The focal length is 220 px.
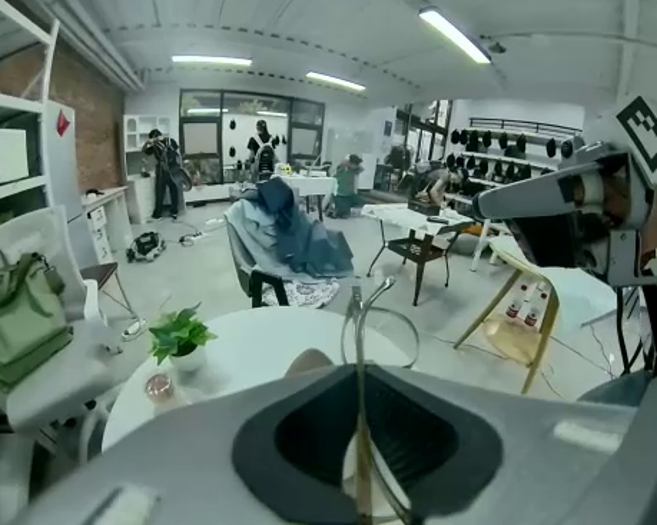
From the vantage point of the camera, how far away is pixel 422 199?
1.619 metres

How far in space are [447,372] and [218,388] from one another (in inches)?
45.05

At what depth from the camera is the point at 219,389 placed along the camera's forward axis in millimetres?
288

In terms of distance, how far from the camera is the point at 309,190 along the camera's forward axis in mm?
2564

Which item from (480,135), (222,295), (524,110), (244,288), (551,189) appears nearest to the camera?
(551,189)

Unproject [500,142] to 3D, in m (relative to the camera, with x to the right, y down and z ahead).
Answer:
(2.377, -1.717, 2.233)

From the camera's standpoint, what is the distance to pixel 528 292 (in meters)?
0.851

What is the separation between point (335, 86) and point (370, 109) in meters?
1.150

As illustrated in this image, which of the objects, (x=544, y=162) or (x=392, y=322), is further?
(x=544, y=162)

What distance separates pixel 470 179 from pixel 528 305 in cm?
278.1

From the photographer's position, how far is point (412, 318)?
55.28 inches

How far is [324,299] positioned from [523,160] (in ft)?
10.449

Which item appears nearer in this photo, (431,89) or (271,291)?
(271,291)

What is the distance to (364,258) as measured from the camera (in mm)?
2268

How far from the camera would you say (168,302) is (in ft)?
4.677

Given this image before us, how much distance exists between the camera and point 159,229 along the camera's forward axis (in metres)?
2.744

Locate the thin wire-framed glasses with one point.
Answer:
[380,329]

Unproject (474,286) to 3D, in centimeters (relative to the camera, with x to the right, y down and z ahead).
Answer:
(139.1, 24.4, 178.9)
